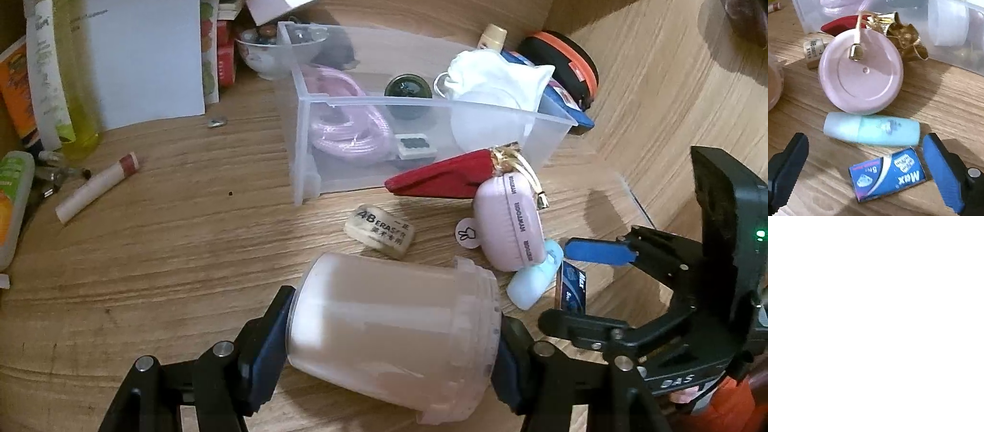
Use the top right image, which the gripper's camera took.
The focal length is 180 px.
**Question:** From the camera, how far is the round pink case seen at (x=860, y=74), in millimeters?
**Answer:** 120 millimeters

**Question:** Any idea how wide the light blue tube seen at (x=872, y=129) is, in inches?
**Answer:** 0.9 inches

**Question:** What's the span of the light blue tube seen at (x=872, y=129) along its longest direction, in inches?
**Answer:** 2.8 inches

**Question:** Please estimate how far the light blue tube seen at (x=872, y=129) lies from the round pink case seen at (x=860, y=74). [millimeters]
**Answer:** 39 millimeters

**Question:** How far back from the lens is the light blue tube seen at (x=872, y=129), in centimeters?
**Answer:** 12.2 centimeters

